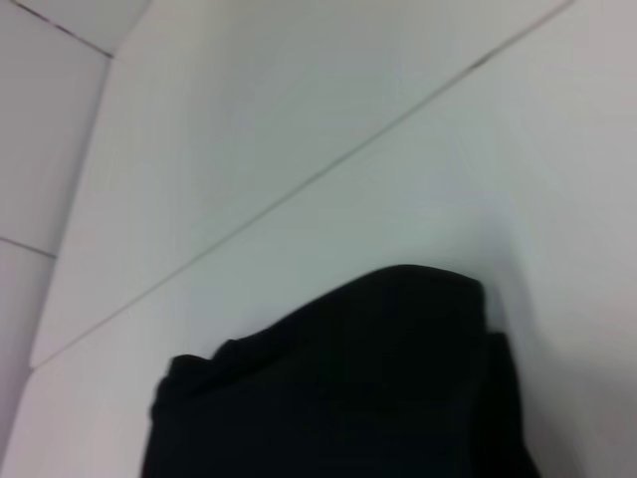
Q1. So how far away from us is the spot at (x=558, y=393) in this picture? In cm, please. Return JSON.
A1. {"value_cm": 22.8}

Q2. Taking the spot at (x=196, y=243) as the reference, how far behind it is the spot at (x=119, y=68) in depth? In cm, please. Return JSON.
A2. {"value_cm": 51.5}

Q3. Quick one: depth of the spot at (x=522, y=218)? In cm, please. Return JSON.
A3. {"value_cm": 27.2}

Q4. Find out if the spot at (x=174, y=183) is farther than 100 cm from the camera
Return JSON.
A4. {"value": false}

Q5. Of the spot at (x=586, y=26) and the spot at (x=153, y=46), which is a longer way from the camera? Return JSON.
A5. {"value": "spot at (x=153, y=46)"}

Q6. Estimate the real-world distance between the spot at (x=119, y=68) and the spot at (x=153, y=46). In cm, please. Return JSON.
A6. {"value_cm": 15.9}

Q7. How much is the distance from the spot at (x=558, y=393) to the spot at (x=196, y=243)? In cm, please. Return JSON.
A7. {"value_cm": 37.6}

